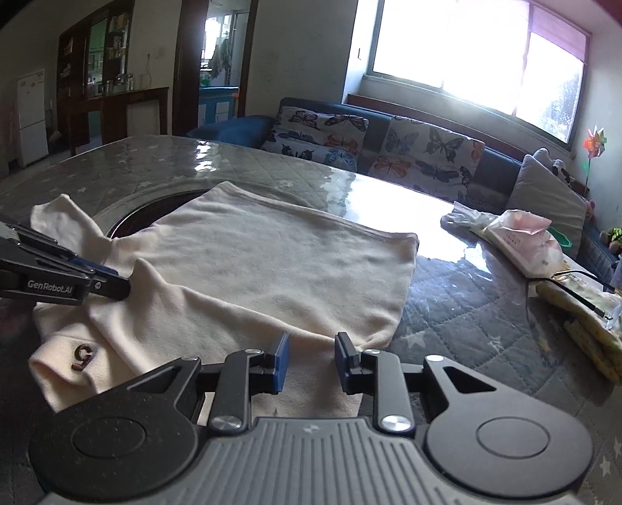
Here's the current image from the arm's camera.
- farther object (the surface at column 254, row 30 | the surface at column 394, row 331): The surface at column 254, row 30.
- the surface at column 259, row 123 depth beyond the surface at column 211, row 469: 1.63 metres.
- the surface at column 364, row 194 depth (from camera): 0.46 metres.
